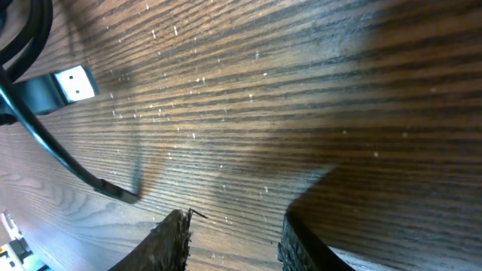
Estimate the vertical offset, in the gripper's own frame, from the end-effector axis to the plug. Measure in cm. A rough figure will do. Don't use digits.
up four centimetres
gripper has to go left to reach the plug? (Y/N)
Y
What's the along-axis gap between the gripper tips and the plug? Measure in cm. A rough figure will do. Don't use digits.
five centimetres
